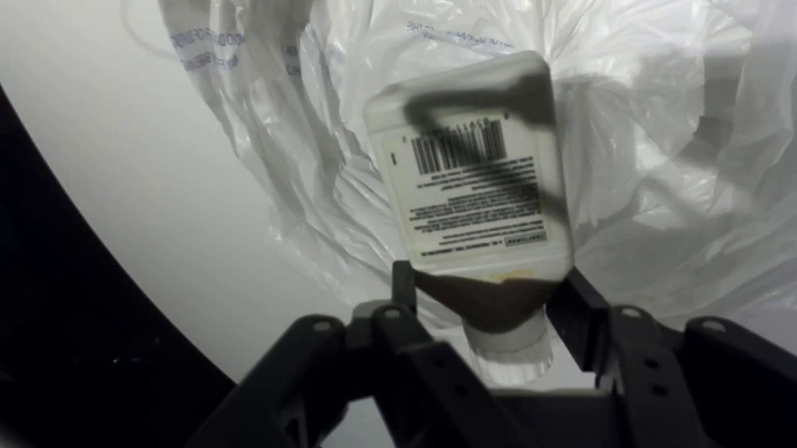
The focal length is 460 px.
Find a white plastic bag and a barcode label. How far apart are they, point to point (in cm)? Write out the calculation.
White plastic bag: at (676, 131), depth ≈ 23.1 cm
Barcode label: at (466, 145), depth ≈ 14.7 cm
Difference in the image plane ≈ 12.0 cm
Depth difference = 23.1 − 14.7 = 8.4 cm
Straight-line distance = √(difference in the image plane² + depth difference²) = √(12.0² + 8.4²) = 14.6 cm
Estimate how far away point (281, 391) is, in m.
0.093
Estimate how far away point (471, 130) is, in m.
0.145
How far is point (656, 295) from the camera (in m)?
0.274
